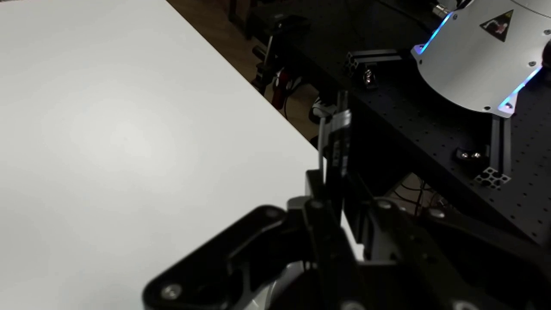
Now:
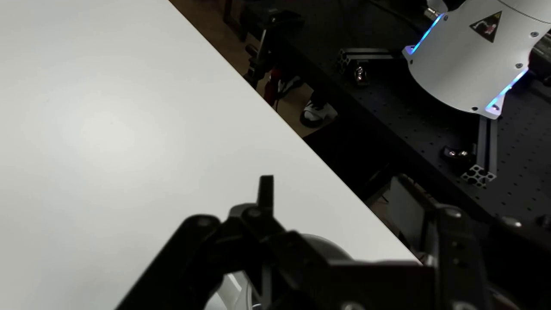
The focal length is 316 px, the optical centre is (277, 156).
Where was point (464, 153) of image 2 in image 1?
[477, 155]
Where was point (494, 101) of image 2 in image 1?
[507, 100]
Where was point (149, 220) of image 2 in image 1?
[166, 235]
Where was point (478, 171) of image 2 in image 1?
[491, 173]
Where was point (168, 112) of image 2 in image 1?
[180, 124]
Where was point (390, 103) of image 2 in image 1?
[400, 105]
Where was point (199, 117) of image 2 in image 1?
[210, 128]
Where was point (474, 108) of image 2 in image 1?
[486, 108]
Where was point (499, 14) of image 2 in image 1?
[511, 13]
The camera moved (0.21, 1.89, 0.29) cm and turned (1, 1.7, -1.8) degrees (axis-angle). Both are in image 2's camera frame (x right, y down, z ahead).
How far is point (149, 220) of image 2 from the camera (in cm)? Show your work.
In image 1: (166, 235)
Lens distortion: small
Without the rotation = (166, 235) rotated by (-1, -1.7, 1.8) degrees = (152, 238)
Disparity in y = 238 - 220 = 18 px
Pixels from centre = 238 - 156 = 82 px
Depth = (focal length * move down - pixels from centre * move ahead) / disparity = (316 * 1.89 - 82 * 0.29) / 18 = (597.24 - 23.78) / 18 = 573.46 / 18 = 31.9 cm
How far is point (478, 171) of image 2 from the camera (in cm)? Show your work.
In image 1: (491, 173)
Lens distortion: small
Without the rotation = (491, 173) rotated by (-1, -1.7, 1.8) degrees = (477, 185)
Disparity in y = 185 - 171 = 14 px
Pixels from centre = 185 - 156 = 29 px
Depth = (focal length * move down - pixels from centre * move ahead) / disparity = (316 * 1.89 - 29 * 0.29) / 14 = (597.24 - 8.41) / 14 = 588.83 / 14 = 42.1 cm
